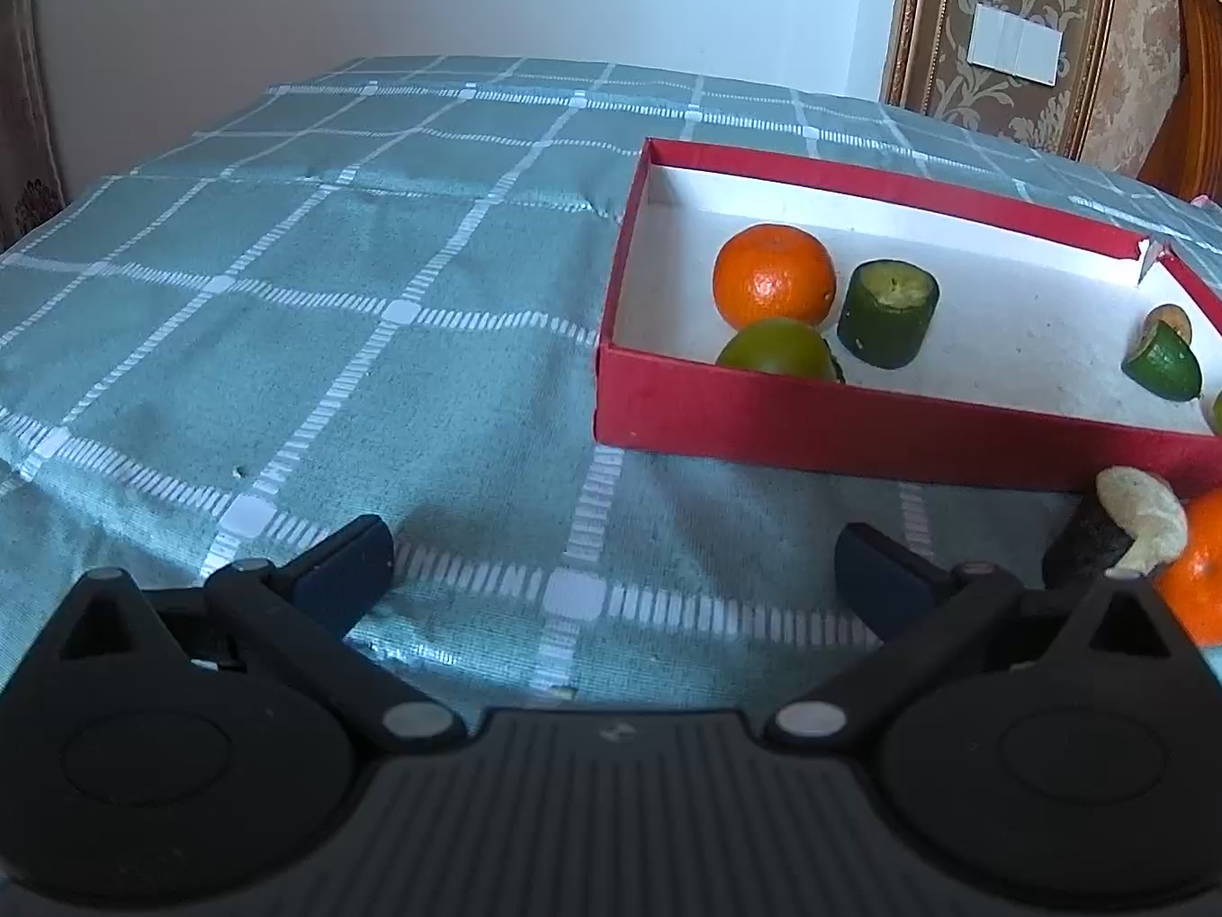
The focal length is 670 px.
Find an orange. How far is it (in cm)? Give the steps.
Location: (770, 272)
Endpoints: (712, 278), (834, 272)
Apparent size = √((834 − 712)² + (278 − 272)²) = 122 px
Physical size ≈ 4.2 cm
Depth = focal length × physical size ÷ apparent size = 670 × 4.2 ÷ 122 = 23.1 cm
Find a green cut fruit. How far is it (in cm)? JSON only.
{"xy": [891, 300], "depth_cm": 21.3}
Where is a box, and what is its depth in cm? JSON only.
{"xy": [1040, 309], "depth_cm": 28.1}
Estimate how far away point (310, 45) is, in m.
0.758
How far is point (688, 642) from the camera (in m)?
0.140
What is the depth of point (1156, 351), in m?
0.223
